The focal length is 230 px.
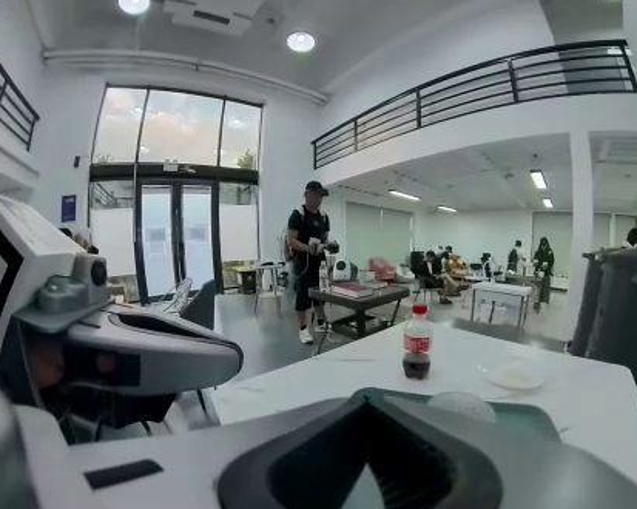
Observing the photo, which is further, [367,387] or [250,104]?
[250,104]

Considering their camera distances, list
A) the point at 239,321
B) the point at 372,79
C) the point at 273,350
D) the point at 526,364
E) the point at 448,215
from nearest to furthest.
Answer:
the point at 526,364 < the point at 273,350 < the point at 239,321 < the point at 372,79 < the point at 448,215

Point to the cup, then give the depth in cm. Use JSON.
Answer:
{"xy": [463, 404], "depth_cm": 19.4}

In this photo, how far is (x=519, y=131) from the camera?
6.594ft

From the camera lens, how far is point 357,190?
20.530 ft

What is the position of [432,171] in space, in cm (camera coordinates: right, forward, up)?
(214.5, 410.3, 166.9)

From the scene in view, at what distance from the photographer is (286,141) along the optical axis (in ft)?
19.007

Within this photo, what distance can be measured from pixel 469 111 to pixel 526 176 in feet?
6.388

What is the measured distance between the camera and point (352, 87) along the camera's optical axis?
4.873 m

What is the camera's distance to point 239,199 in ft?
18.349

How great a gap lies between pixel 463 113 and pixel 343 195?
13.312 ft

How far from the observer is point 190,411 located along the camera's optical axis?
147.7 cm

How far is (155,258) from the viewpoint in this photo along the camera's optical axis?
460.8 centimetres

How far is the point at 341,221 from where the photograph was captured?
6.641 m

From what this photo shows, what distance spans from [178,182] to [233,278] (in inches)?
96.36

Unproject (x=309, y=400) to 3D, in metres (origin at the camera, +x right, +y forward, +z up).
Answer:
(-0.026, 0.387, -0.269)

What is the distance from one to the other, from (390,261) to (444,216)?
6.597 feet

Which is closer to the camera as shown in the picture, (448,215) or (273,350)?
(273,350)
